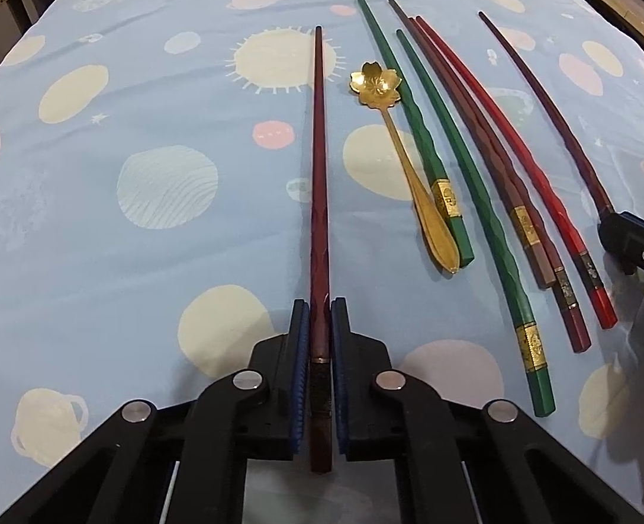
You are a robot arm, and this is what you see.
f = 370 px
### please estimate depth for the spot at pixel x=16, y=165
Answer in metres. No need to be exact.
Its depth is about 0.15 metres.

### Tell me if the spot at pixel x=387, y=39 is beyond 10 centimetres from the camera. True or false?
true

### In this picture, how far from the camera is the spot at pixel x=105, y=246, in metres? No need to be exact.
Close to 0.14 metres.

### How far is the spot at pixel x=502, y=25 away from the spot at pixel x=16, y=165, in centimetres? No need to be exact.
Roughly 37 centimetres.

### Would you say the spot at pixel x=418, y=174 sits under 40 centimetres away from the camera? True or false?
true

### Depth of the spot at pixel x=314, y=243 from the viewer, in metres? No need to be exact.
About 0.14 metres from the camera.

